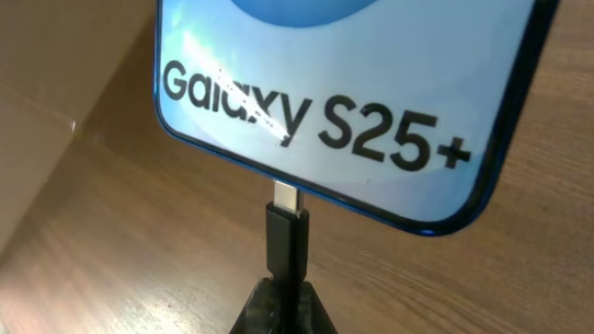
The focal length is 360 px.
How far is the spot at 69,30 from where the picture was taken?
Depth: 71.7 cm.
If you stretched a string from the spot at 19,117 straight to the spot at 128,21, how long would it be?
They're about 30.7 cm apart.
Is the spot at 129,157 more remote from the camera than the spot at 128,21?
No
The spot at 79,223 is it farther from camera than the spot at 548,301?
Yes
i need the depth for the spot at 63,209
Its depth is about 69.7 cm.
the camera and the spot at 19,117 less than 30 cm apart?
No
